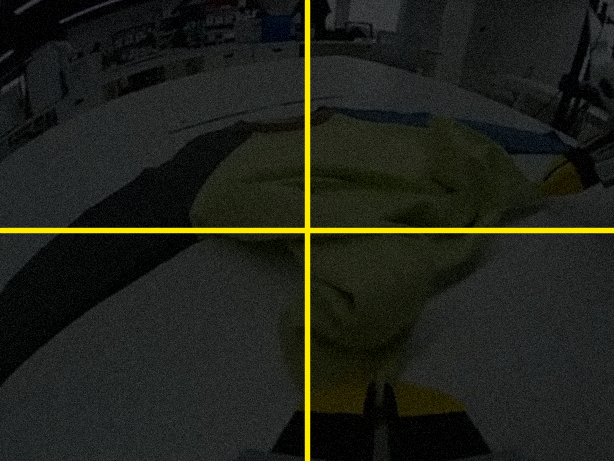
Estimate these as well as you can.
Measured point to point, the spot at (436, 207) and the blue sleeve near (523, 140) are 0.33 metres apart.
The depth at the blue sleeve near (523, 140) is 0.37 metres.
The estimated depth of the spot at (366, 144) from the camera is 0.31 metres.
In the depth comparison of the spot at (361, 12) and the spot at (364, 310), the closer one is the spot at (364, 310).
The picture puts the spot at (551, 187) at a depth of 0.22 metres.
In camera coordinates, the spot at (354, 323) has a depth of 0.11 metres.
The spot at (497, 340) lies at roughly 0.13 metres from the camera.
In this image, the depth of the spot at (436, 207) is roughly 0.19 metres.
